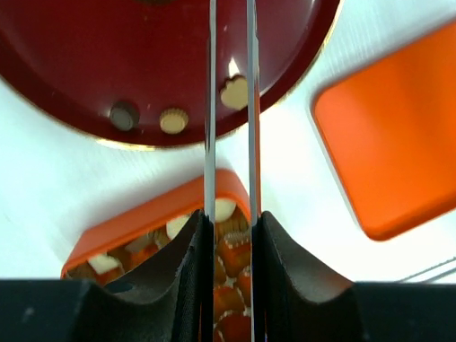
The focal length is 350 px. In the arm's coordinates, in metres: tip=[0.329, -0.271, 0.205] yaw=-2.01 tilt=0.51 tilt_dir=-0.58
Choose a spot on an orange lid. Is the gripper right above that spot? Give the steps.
Orange lid: at (422, 130)
Spot straight below the gripper: (218, 124)
Offset right in the picture ~ 0.202 m
Offset up in the picture ~ -0.012 m
Picture right, in the arm's axes = (cos(yaw), sin(yaw)) = (cos(-2.01), sin(-2.01)) = (-0.425, -0.905)
Picture up, in the arm's axes = (-sin(yaw), cos(yaw)) = (0.905, -0.425)
Move = offset right * picture right + offset up * picture up = 0.202 * (-0.425, -0.905) + (-0.012) * (0.905, -0.425) = (-0.097, -0.178) m
Target = tip + move = (0.329, -0.271) + (-0.097, -0.178) = (0.232, -0.449) m
Length of the move = sqrt((-0.097)**2 + (-0.178)**2) = 0.203 m
Lined up (within 0.02 m)? 0.203 >= 0.02, so no
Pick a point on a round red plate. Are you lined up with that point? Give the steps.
Round red plate: at (87, 34)
Spot straight below the gripper: (218, 124)
Offset right in the picture ~ -0.106 m
Offset up in the picture ~ 0.074 m
Picture right, in the arm's axes = (cos(yaw), sin(yaw)) = (cos(-2.01), sin(-2.01)) = (-0.425, -0.905)
Picture up, in the arm's axes = (-sin(yaw), cos(yaw)) = (0.905, -0.425)
Move = offset right * picture right + offset up * picture up = -0.106 * (-0.425, -0.905) + 0.074 * (0.905, -0.425) = (0.112, 0.064) m
Target = tip + move = (0.329, -0.271) + (0.112, 0.064) = (0.441, -0.207) m
Length of the move = sqrt(0.112**2 + 0.064**2) = 0.129 m
Lined up (within 0.02 m)? 0.129 >= 0.02, so no
